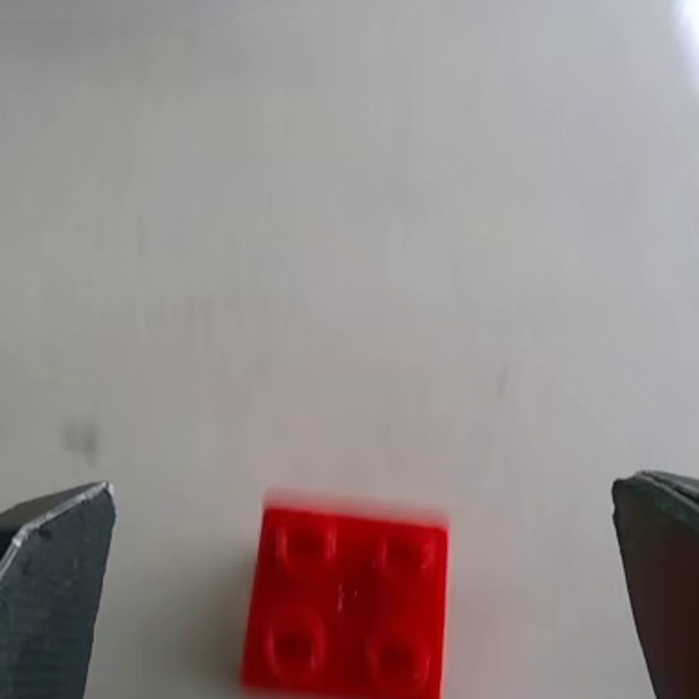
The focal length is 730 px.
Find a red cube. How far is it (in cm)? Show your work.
Location: (346, 622)
Endpoints: (253, 594), (443, 613)
Apparent size = √((443 - 253)² + (613 - 594)²) = 191 px
Physical size ≈ 3.1 cm
Depth = focal length × physical size / apparent size = 730 × 3.1 / 191 = 11.8 cm
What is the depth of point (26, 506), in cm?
8.7
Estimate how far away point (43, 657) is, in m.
0.077
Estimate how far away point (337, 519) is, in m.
0.123
